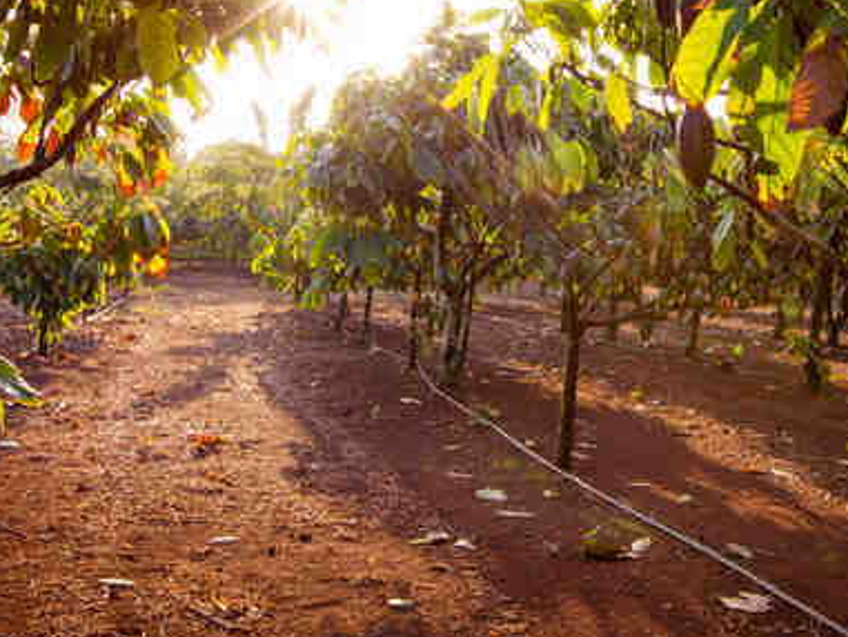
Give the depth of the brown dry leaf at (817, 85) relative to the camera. 1204 mm
